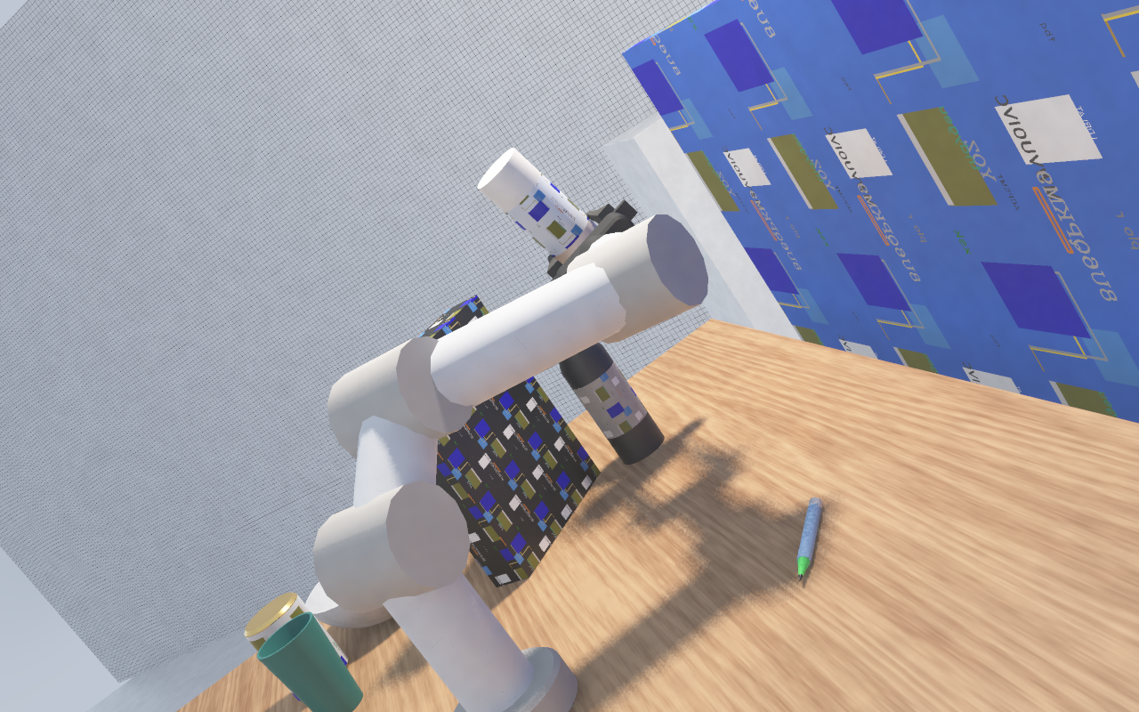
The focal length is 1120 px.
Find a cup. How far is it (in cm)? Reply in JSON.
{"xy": [311, 666], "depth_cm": 118.9}
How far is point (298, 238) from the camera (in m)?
4.028
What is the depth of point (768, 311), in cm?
328.9
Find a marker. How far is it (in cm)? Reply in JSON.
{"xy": [809, 536], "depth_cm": 93.6}
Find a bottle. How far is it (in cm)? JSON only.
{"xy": [536, 205], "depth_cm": 123.2}
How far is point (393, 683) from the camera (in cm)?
121.2
